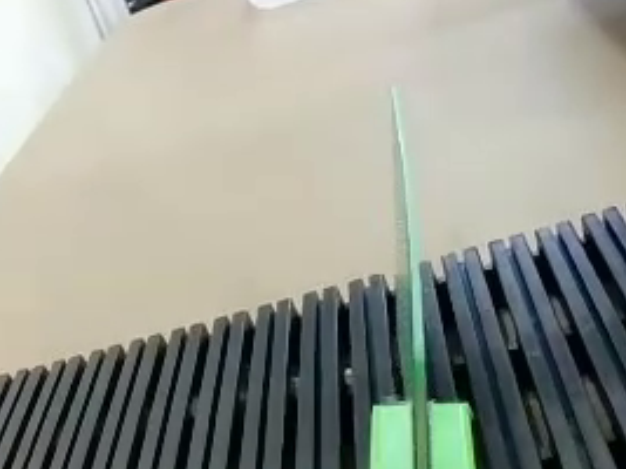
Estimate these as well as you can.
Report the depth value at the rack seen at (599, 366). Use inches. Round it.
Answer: 8 inches
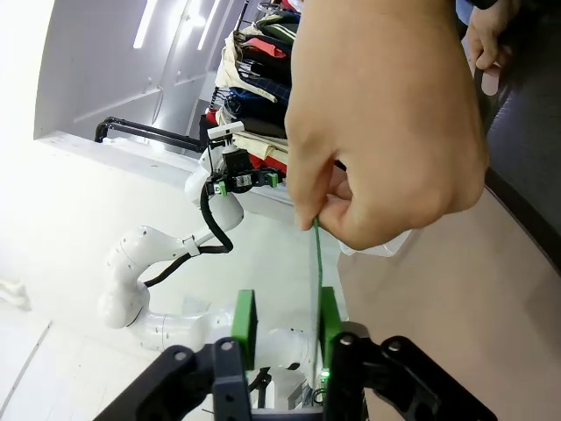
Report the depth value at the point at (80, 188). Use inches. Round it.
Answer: 69 inches
